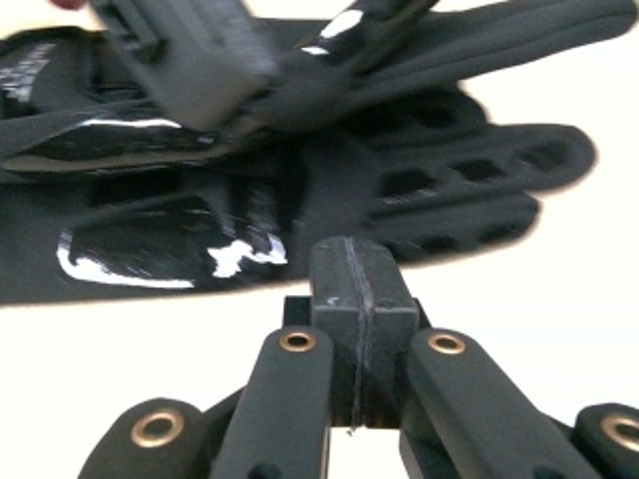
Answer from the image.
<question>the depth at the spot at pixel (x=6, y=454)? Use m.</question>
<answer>Estimated at 0.118 meters.</answer>
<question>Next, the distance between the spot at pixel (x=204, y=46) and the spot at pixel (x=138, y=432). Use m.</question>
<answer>Just about 0.078 meters.</answer>
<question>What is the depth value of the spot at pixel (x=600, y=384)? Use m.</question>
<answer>About 0.129 meters.</answer>
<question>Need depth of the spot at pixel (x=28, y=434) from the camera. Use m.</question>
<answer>The depth is 0.121 meters.</answer>
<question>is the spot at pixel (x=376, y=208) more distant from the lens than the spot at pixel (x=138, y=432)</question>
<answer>yes</answer>
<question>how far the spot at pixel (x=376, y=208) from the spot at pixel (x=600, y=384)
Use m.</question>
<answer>approx 0.083 meters</answer>
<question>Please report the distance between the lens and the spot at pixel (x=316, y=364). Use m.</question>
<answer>Somewhere near 0.061 meters.</answer>
